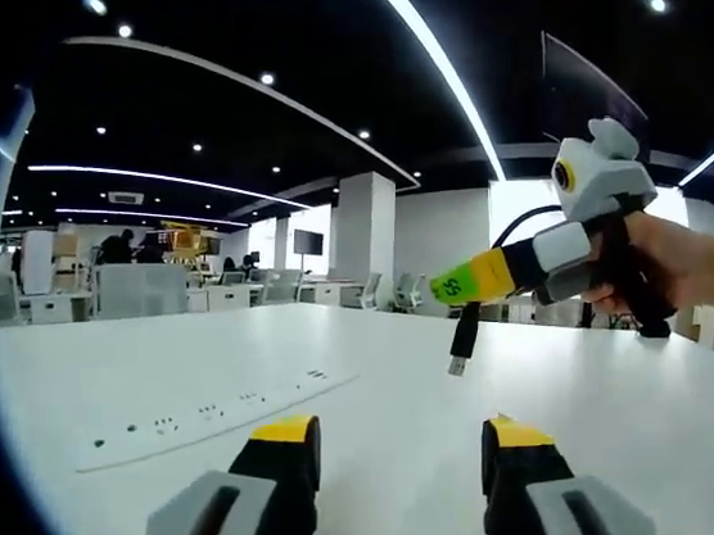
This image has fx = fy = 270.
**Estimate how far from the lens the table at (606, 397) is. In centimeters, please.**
14.8 centimeters.

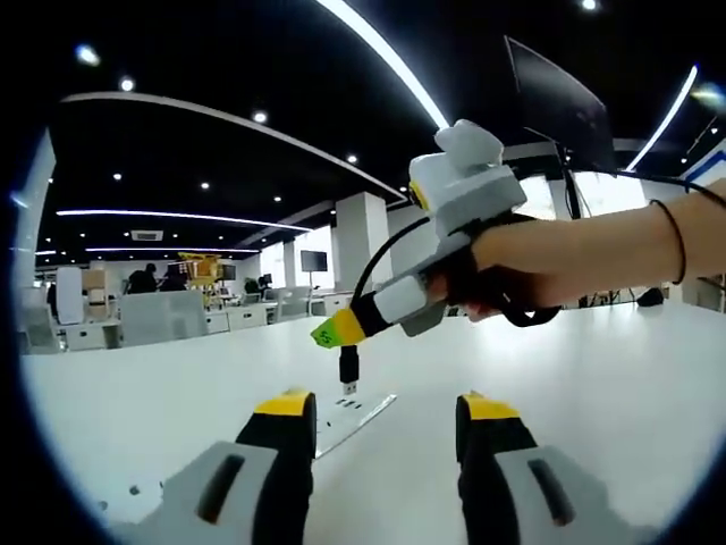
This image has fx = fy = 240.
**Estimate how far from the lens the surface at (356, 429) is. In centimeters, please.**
15.7 centimeters.

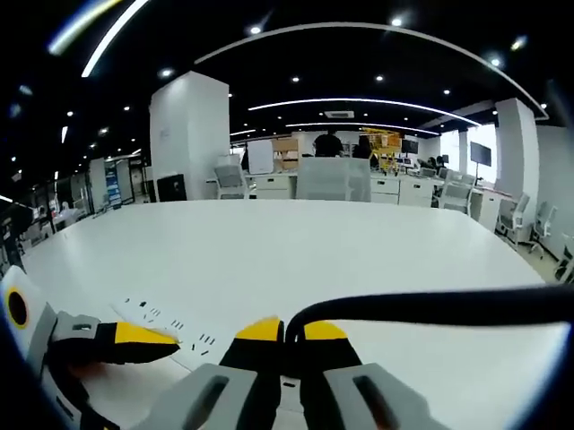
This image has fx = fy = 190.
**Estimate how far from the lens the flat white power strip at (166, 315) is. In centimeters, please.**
16.9 centimeters.

